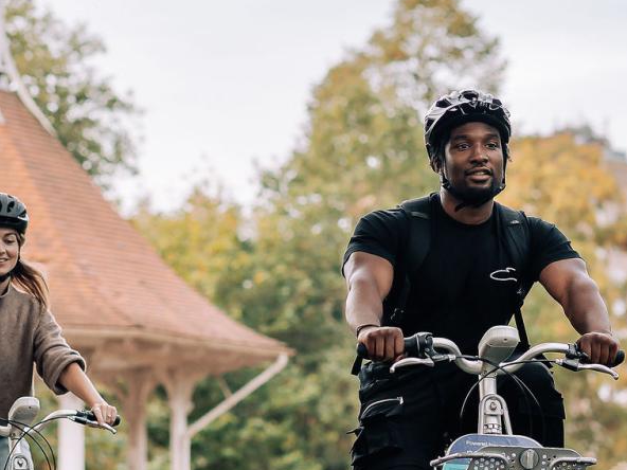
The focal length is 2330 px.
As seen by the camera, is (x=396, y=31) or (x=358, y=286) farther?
(x=396, y=31)

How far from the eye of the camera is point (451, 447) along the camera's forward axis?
6735mm

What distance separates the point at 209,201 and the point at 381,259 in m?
37.6

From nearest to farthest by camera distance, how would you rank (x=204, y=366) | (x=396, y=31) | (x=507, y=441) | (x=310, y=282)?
(x=507, y=441) → (x=204, y=366) → (x=310, y=282) → (x=396, y=31)

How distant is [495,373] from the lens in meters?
6.81

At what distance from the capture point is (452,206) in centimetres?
746

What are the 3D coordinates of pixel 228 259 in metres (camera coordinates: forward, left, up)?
(41.16, 1.51, -0.44)

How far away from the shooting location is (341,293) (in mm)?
41372

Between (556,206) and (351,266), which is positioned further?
(556,206)

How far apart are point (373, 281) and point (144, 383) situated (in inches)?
783

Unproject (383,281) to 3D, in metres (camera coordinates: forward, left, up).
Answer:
(7.25, -0.22, -0.14)

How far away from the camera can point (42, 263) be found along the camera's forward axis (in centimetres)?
2537

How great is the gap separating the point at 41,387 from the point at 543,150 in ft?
53.3

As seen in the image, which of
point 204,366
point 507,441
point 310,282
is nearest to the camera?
point 507,441

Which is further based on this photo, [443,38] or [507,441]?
[443,38]

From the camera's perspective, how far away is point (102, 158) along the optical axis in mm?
47070

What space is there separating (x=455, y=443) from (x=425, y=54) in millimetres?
41905

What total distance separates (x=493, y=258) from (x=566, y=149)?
3718 centimetres

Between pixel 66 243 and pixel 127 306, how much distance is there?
4.87 feet

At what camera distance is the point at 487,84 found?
4814cm

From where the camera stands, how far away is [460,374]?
7295mm

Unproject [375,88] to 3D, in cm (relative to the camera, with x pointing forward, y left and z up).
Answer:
(4828, -128, 303)

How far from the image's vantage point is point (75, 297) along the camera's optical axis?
80.9 feet
